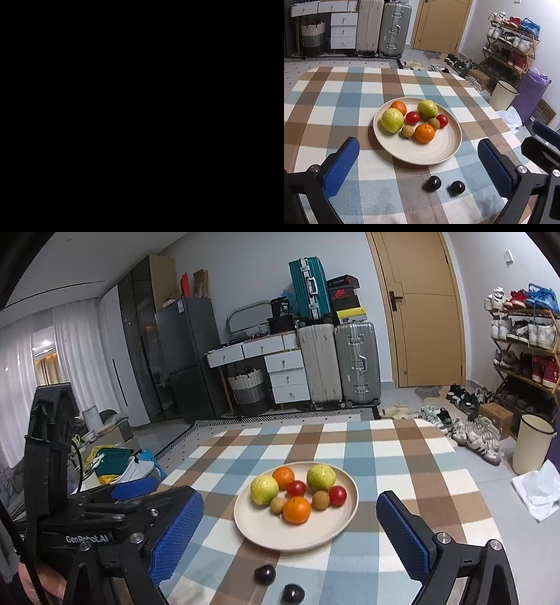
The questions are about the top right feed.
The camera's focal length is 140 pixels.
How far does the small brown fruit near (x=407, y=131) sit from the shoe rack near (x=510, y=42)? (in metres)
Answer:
about 1.524 metres
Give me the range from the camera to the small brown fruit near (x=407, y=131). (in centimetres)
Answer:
about 28.9 centimetres
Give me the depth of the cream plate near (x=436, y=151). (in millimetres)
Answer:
about 293 millimetres
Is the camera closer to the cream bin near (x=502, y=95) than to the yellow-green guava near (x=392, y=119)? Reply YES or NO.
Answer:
NO
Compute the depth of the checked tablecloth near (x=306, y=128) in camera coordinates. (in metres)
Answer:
about 0.239 metres
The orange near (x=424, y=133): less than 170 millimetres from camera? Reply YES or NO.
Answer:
NO
